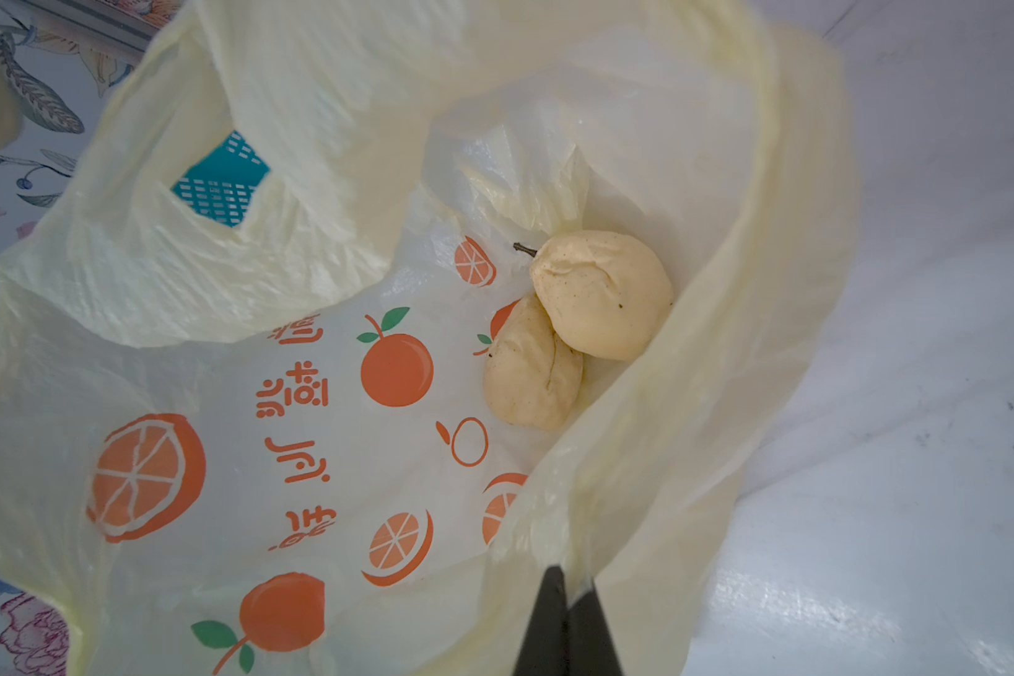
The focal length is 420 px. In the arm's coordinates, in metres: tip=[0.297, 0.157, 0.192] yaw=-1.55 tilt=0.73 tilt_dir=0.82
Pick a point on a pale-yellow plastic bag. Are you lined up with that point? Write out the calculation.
Pale-yellow plastic bag: at (177, 289)
Going straight down, the gripper lands at: (730, 454)
Gap right in the picture ≈ -0.118 m
Gap up in the picture ≈ 0.069 m
Picture right, in the arm's axes = (cos(yaw), sin(yaw)) = (cos(-1.55), sin(-1.55)) = (0.021, -1.000)
Picture up, in the arm's axes = (-sin(yaw), cos(yaw)) = (1.000, 0.021)
Move = gap right × picture right + gap up × picture up = -0.118 × (0.021, -1.000) + 0.069 × (1.000, 0.021) = (0.067, 0.119) m
Target = tip + move = (0.297, 0.157) + (0.067, 0.119) = (0.364, 0.276) m
Distance to move = √(0.067² + 0.119²) = 0.137 m
Lined up (within 0.02 m)? 0.137 ≥ 0.02, so no
